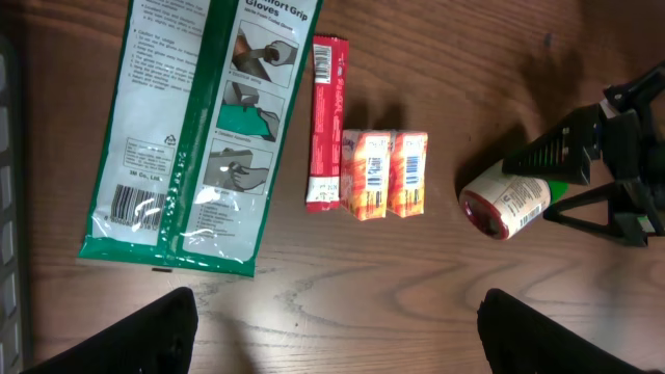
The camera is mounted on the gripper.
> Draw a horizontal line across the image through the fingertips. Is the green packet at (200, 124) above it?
Yep.
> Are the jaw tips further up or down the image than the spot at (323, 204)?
Down.
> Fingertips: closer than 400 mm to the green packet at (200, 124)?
Yep.
